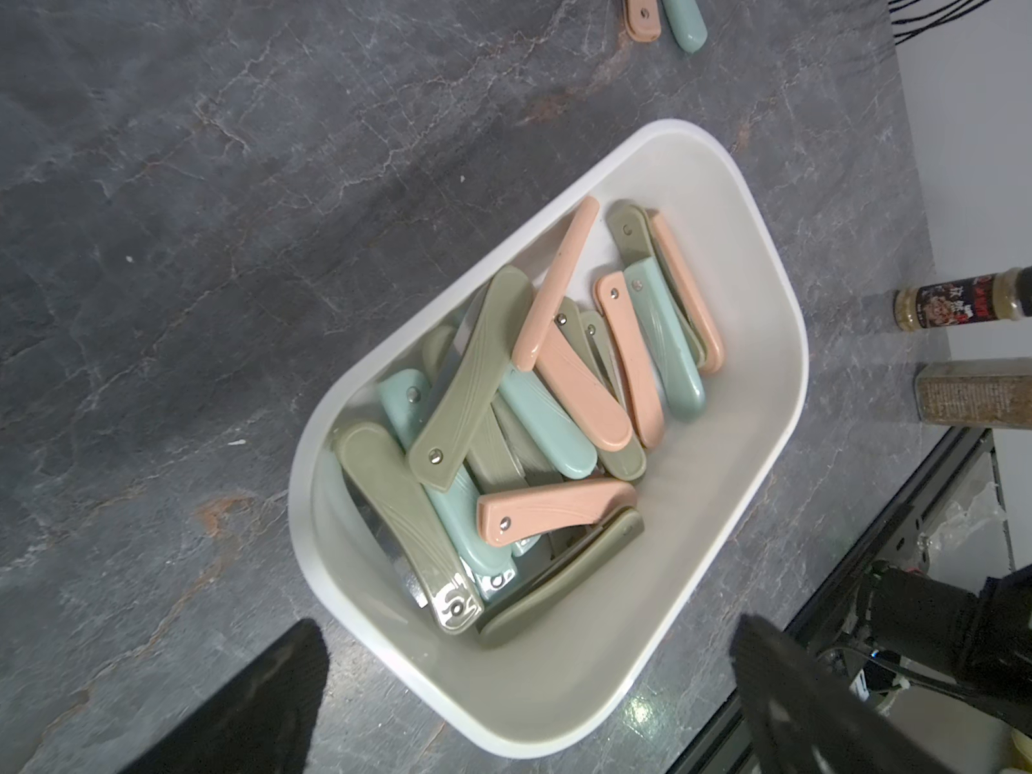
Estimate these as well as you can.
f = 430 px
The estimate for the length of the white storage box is 24.5 centimeters.
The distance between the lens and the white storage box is 18.0 centimeters.
